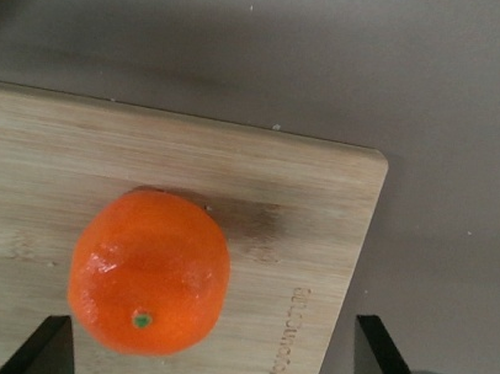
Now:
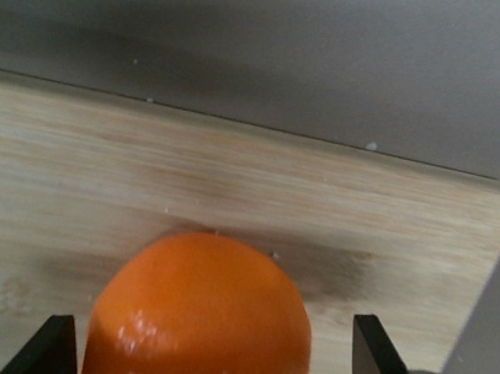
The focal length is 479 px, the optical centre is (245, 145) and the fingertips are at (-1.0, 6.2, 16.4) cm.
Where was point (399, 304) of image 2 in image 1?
[305, 243]
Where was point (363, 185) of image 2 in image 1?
[266, 154]
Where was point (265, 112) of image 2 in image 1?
[195, 105]
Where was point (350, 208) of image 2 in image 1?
[259, 171]
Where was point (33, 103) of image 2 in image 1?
[30, 105]
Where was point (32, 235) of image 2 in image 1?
[33, 199]
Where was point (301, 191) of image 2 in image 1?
[222, 160]
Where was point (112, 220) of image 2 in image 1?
[89, 186]
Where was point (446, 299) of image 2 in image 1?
[340, 239]
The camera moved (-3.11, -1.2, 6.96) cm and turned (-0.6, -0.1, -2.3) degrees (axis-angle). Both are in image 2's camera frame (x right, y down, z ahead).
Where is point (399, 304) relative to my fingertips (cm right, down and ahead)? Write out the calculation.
Same point in image 1: (305, 243)
Lens distortion: small
With the camera's turn undone = (305, 243) rotated by (0.6, 0.1, 2.3) degrees = (302, 240)
Parallax in x = 302 − 399 = -97 px
Pixels from centre = 302 − 245 = 57 px
Depth = (focal length × move right − pixels from centre × move ahead) / parallax = (479 × (-3.11) − 57 × 6.96) / (-97) = (-1489.69 − 396.72) / (-97) = -1886.41 / (-97) = 19.4 cm
Right of the camera = (x − centre x) × depth / focal length = (399 − 245) × 19.4 / 479 = 6.2 cm
Down from the camera = (y − centre y) × depth / focal length = (304 − 145) × 19.4 / 479 = 6.4 cm
From the fingertips = (right, down, depth) − fingertips = (6.2, 6.4, 19.4) − (-1.0, 6.2, 16.4) = (7.2, 0.2, 3.0) cm
Between the fingers? no
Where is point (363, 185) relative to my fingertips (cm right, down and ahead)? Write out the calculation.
Same point in image 1: (266, 154)
Lens distortion: small
With the camera's turn undone = (266, 154) rotated by (0.6, 0.1, 2.3) degrees = (267, 150)
Parallax in x = 267 − 363 = -96 px
Pixels from centre = 267 − 245 = 22 px
Depth = (focal length × move right − pixels from centre × move ahead) / parallax = (479 × (-3.11) − 22 × 6.96) / (-96) = (-1489.69 − 153.12) / (-96) = -1642.81 / (-96) = 17.1 cm
Right of the camera = (x − centre x) × depth / focal length = (363 − 245) × 17.1 / 479 = 4.2 cm
Down from the camera = (y − centre y) × depth / focal length = (185 − 145) × 17.1 / 479 = 1.4 cm
From the fingertips = (right, down, depth) − fingertips = (4.2, 1.4, 17.1) − (-1.0, 6.2, 16.4) = (5.2, -4.8, 0.7) cm
Between the fingers? no
